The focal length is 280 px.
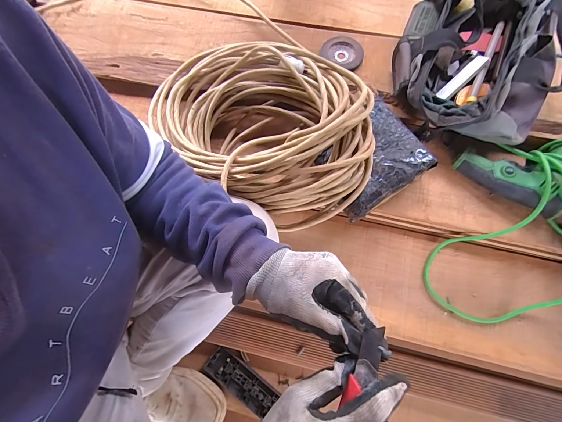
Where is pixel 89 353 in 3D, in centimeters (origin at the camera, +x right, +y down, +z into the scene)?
(-17.9, 13.3, 26.0)

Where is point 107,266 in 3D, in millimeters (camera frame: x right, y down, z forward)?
(-165, 53, 264)

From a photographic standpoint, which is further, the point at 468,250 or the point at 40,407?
the point at 468,250

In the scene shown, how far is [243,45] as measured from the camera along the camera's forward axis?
54.3cm

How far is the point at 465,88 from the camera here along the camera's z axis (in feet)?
1.645

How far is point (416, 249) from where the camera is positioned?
524 millimetres

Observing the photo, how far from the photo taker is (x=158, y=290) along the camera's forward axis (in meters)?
0.398

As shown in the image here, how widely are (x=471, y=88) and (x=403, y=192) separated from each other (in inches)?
8.32

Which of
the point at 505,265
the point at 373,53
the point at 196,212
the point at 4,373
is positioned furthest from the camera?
the point at 373,53

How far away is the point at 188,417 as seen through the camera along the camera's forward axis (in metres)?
0.534

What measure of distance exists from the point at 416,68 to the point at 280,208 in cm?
32.9

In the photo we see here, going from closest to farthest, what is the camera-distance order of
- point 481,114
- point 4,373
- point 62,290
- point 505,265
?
1. point 4,373
2. point 62,290
3. point 481,114
4. point 505,265

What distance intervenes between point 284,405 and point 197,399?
1.399ft

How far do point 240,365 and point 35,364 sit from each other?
0.451 m

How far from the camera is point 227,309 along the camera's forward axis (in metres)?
0.447

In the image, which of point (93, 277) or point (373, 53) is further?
point (373, 53)

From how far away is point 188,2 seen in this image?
669 mm

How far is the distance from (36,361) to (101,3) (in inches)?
30.93

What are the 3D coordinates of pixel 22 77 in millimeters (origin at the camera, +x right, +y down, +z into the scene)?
(-166, -86, 179)

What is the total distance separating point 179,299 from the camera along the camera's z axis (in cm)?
40.7

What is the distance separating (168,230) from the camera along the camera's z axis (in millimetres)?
325

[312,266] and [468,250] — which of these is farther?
[468,250]

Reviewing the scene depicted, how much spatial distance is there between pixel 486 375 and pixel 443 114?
51.6 centimetres
